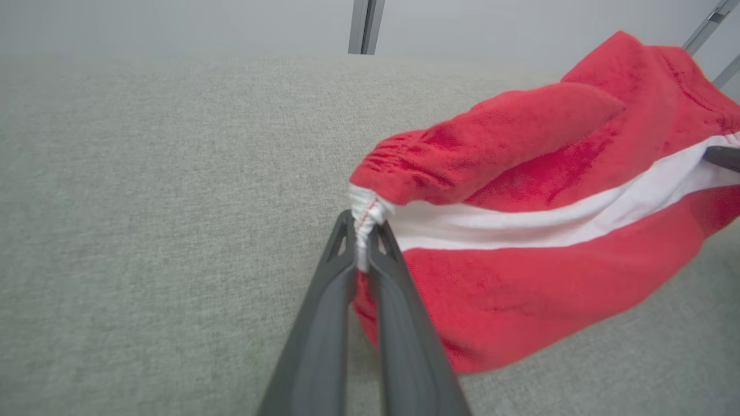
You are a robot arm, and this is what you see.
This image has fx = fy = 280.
Query: Which one's nearer, the point at (165, 227) or the point at (608, 177)?
Result: The point at (165, 227), it seems.
Query: How far are the point at (102, 293) and the point at (165, 227) from each other? Answer in cm.
Result: Estimated: 3.6 centimeters.
Query: Compute the depth of the point at (102, 293) in camera coordinates. Answer in cm.
Result: About 11.2 centimeters from the camera.
Query: How far does the point at (608, 177) sit from the point at (111, 153)? Answer in cm.
Result: Just about 29.7 centimeters.
